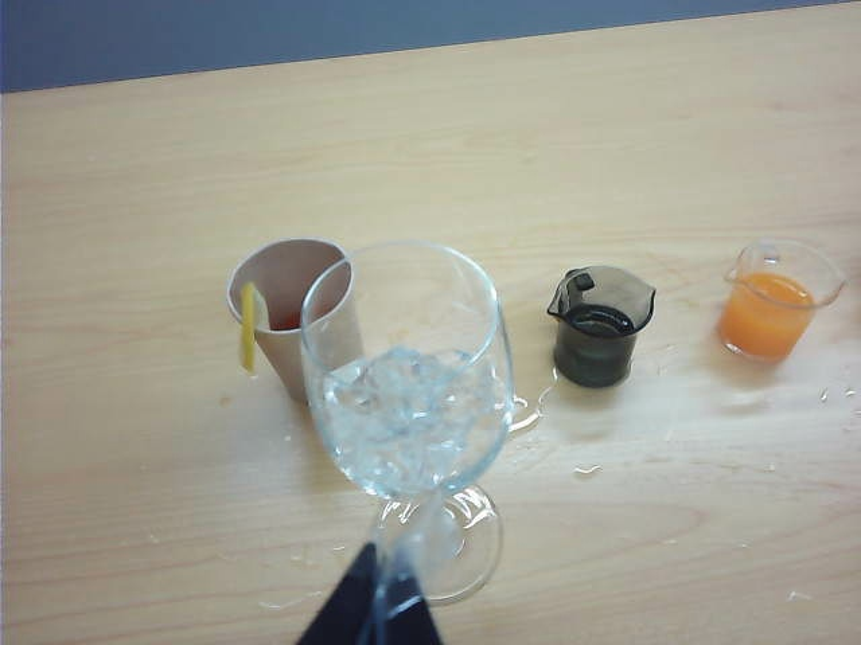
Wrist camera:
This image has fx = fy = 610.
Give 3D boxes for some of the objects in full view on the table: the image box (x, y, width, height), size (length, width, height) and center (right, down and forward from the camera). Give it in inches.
- small glass beaker: [548, 266, 107, 121], [2.4, 2.3, 2.2], [4.3, 0.2, 15.7] in
- small glass beaker: [717, 239, 129, 122], [3.0, 2.3, 2.0], [9.0, -0.6, 16.1] in

